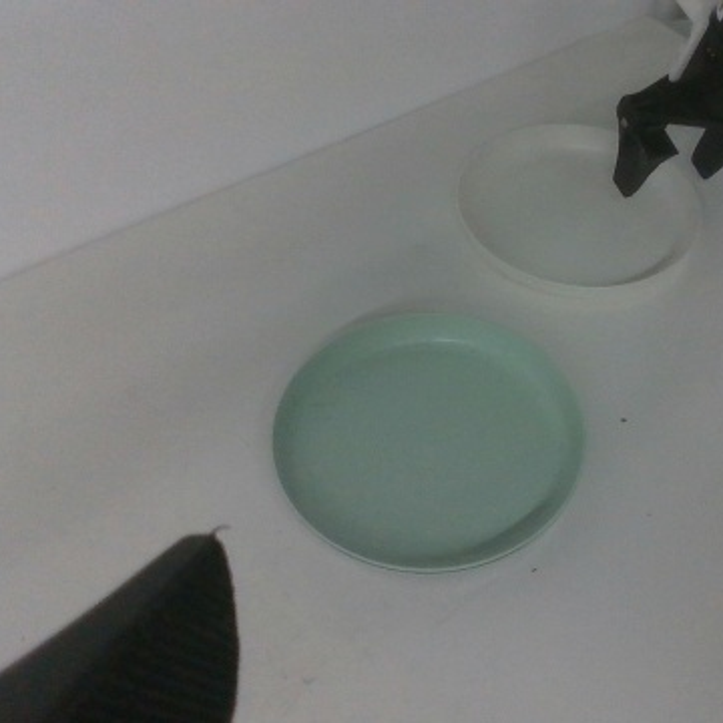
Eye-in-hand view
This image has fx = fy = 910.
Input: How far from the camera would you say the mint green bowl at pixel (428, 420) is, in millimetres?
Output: 565
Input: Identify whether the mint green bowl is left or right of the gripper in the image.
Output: left
